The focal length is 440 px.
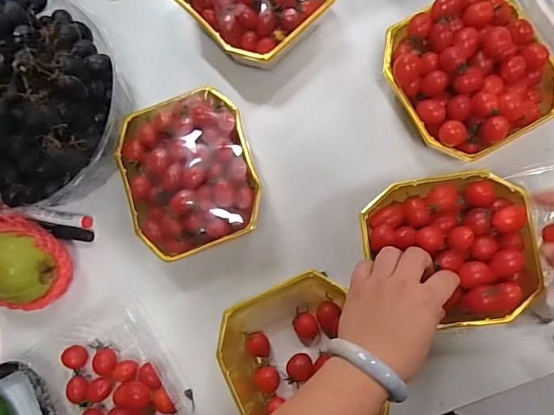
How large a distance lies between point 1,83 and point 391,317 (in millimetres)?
399

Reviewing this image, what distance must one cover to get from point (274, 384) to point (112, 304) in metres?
0.19

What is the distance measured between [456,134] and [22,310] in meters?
0.47

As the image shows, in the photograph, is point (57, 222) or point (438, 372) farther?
point (57, 222)

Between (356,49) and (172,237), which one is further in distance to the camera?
(356,49)

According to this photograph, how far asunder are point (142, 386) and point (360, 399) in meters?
0.23

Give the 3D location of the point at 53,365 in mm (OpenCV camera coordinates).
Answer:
(-237, 169, 460)

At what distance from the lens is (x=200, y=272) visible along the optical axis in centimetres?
50.0

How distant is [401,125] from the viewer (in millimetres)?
479

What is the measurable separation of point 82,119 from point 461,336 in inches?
16.88

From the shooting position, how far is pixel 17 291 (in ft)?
1.44

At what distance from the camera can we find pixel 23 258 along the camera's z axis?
43.8 cm

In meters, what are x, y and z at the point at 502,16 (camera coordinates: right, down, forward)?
(0.211, -0.175, 0.421)

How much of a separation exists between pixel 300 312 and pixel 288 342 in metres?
0.04

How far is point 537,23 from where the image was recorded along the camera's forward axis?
0.44 meters

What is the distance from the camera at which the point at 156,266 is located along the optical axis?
486 mm

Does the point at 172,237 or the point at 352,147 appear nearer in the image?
the point at 172,237

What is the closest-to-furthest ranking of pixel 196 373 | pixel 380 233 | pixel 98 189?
1. pixel 380 233
2. pixel 196 373
3. pixel 98 189

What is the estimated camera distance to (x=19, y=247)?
43.6 centimetres

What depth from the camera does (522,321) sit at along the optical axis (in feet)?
1.37

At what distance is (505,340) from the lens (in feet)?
1.37

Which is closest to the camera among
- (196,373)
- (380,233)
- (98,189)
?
(380,233)

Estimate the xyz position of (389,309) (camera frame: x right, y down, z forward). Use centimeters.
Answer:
(8.7, 7.9, 32.3)
